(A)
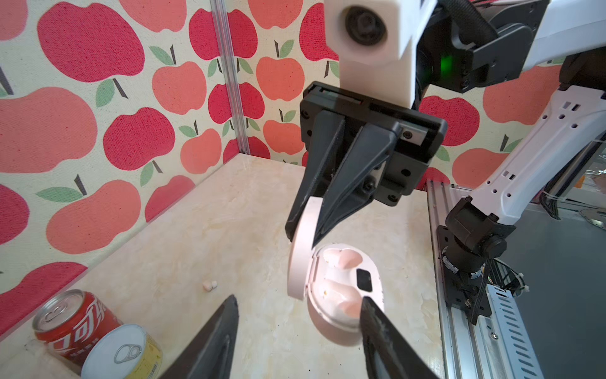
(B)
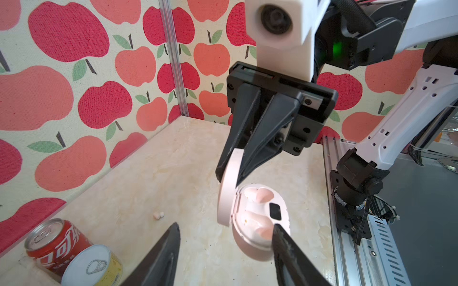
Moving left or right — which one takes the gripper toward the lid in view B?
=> Left.
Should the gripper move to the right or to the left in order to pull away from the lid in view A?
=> Right.
